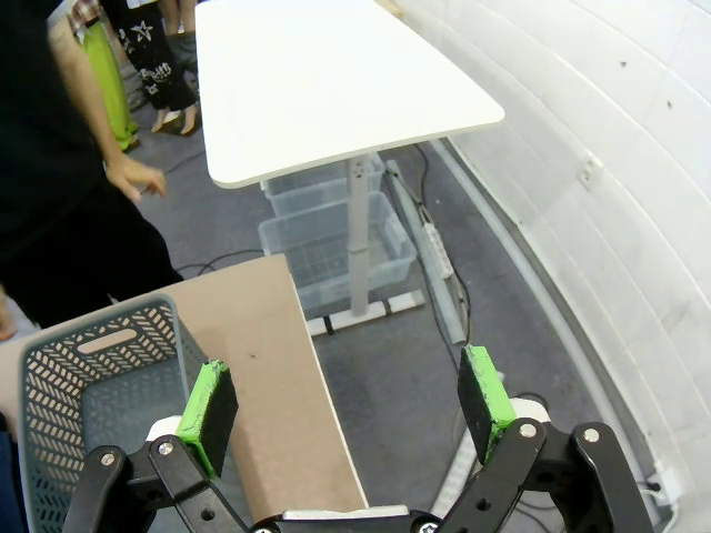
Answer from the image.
which nearer pixel <496, 294> or the white table @ <332, 78>	white table @ <332, 78>
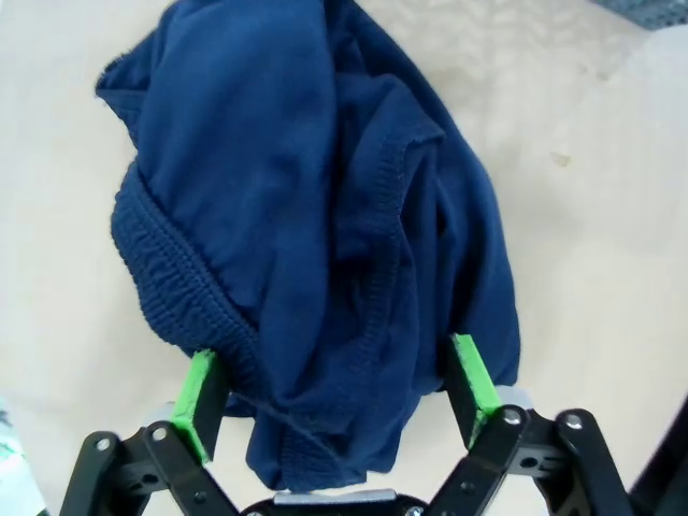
which nearer the navy garment @ <312, 225> or pixel <647, 124>	navy garment @ <312, 225>
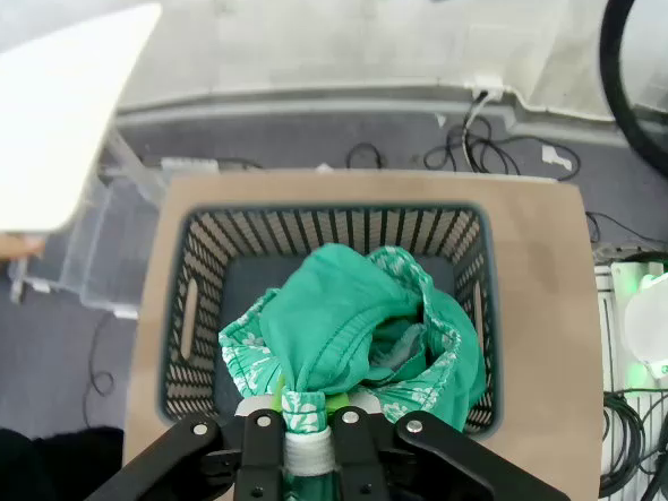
which nearer pixel <340, 81> or the basket @ <187, 313>	basket @ <187, 313>
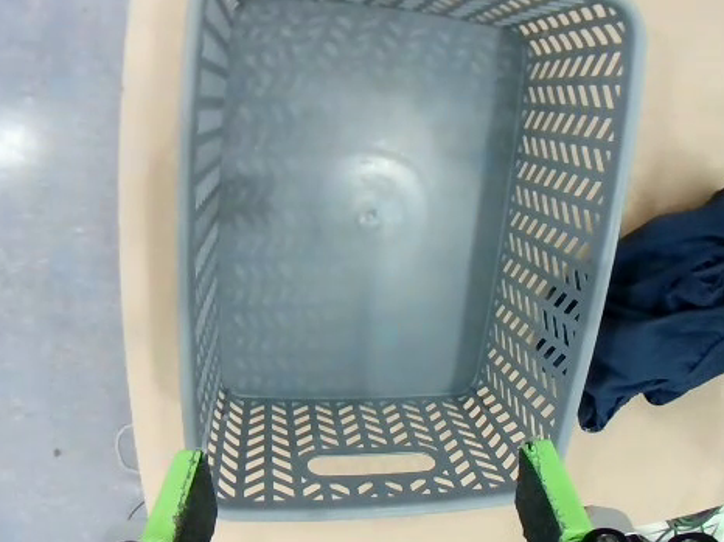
which nearer pixel <98, 64> or the navy garment @ <685, 306>	navy garment @ <685, 306>
